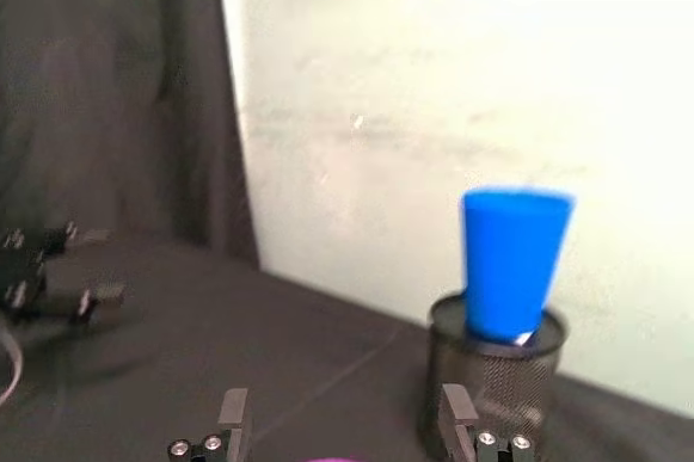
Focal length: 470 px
- The blue cup at (515, 226): how long, in metres? Roughly is fine.
= 0.10
- camera to the blue cup at (515, 226) distance pls
(Unit: metres) Roughly is fine.
= 0.25
